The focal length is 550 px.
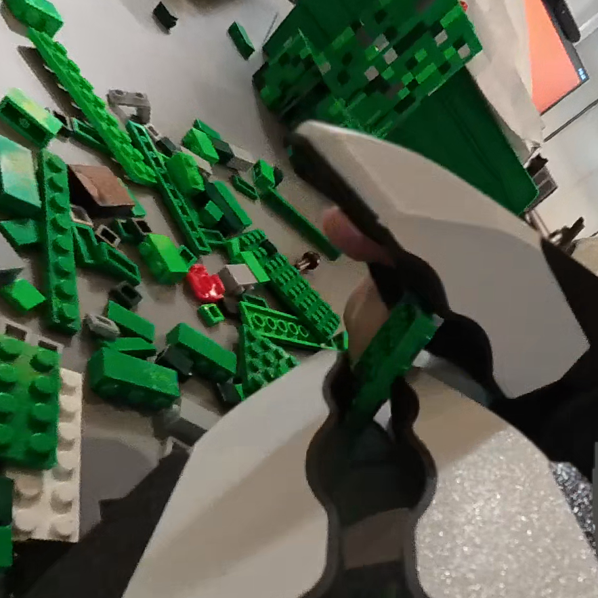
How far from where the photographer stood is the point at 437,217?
0.102 m

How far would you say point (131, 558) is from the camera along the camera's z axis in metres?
0.074

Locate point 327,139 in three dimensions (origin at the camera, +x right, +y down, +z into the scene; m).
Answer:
(0.006, -0.026, 0.099)

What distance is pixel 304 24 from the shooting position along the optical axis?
20.29 inches

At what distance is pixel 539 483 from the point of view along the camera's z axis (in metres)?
0.080

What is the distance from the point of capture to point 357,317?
0.189m

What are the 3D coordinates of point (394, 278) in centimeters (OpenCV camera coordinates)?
(2.6, -0.4, 14.3)

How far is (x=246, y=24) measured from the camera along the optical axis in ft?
1.775

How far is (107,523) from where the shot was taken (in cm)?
8.1

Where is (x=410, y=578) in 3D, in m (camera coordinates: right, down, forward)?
(0.015, 0.037, 0.066)

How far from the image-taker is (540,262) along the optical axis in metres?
0.116

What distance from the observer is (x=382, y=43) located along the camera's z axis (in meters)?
0.394
